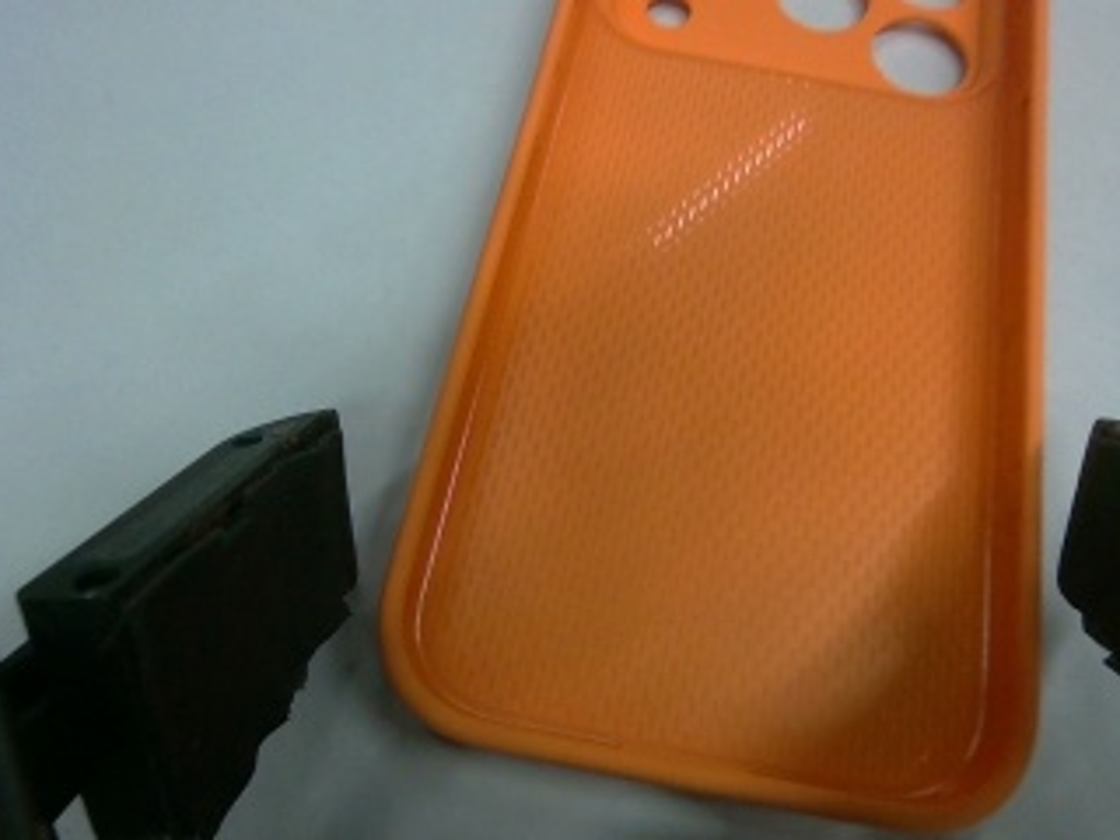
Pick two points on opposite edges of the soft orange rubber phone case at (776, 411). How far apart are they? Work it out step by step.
Actual size ≈ 8.0 cm
Edges: (438, 408), (1036, 415)
Apparent size = sqrt((1036 - 438)^2 + (415 - 408)^2) = 598 px
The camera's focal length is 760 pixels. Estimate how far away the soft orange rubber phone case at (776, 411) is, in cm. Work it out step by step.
Distance from the camera = focal length * actual size / apparent size = 760 * 8.0 / 598 = 10.2 cm
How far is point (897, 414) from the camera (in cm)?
10.6
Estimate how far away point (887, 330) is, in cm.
11.0
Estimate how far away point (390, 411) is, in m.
0.104
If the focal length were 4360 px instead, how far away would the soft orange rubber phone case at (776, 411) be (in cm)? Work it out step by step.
Distance from the camera = focal length * actual size / apparent size = 4360 * 8.0 / 598 = 58.3 cm
